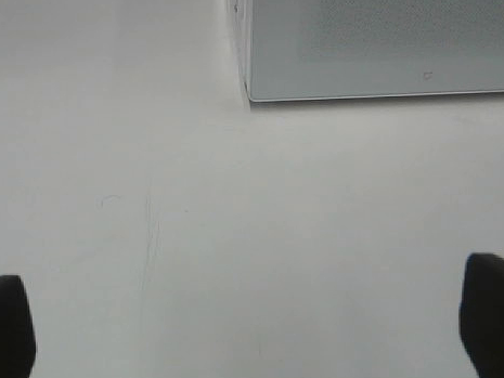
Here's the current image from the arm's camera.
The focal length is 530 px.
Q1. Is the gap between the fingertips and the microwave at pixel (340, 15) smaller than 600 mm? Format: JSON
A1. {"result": true}

